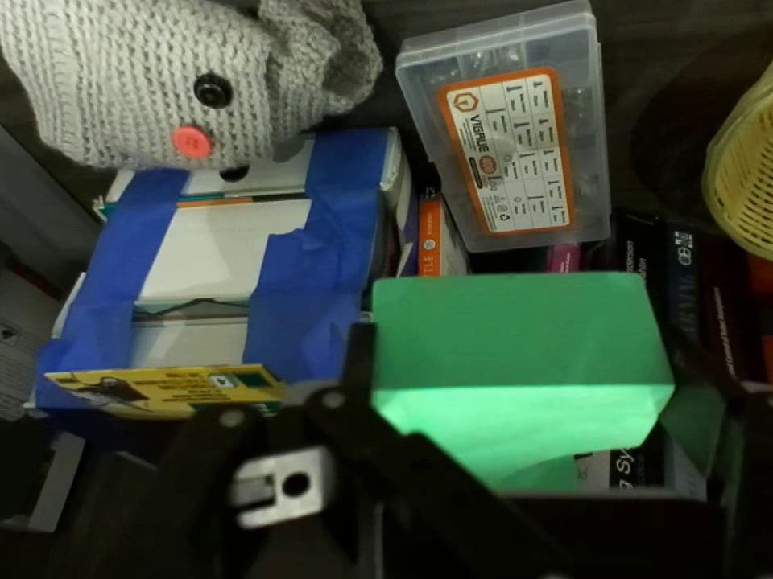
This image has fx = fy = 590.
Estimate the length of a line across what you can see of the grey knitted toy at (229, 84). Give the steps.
Real size ≈ 19.0 cm
Edges: (22, 84), (372, 84)
Size in the image = 372 - 22 = 350 px
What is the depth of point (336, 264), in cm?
31.8
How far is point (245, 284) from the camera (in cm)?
33.0
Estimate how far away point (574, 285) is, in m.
0.16
